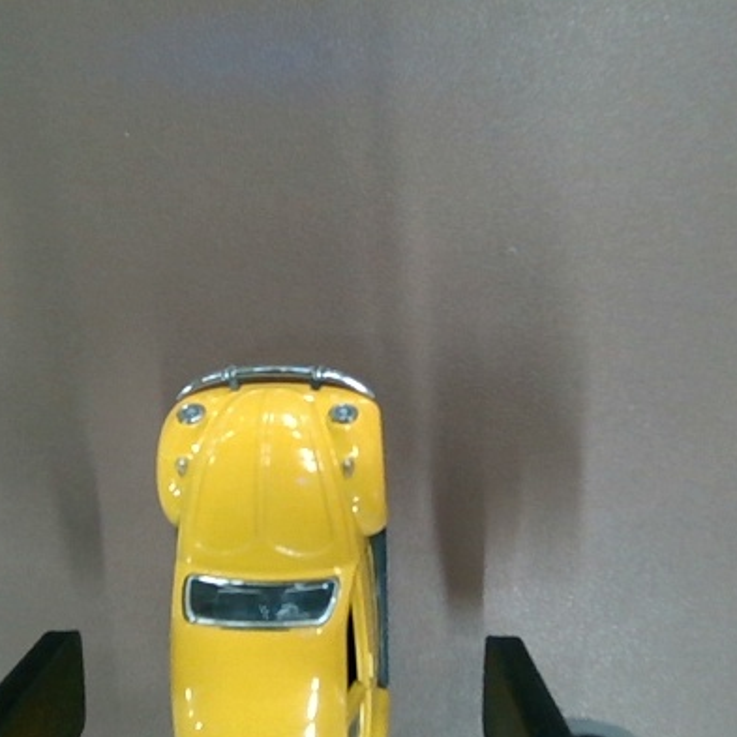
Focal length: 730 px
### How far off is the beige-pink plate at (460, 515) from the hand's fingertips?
I can't see the beige-pink plate here.

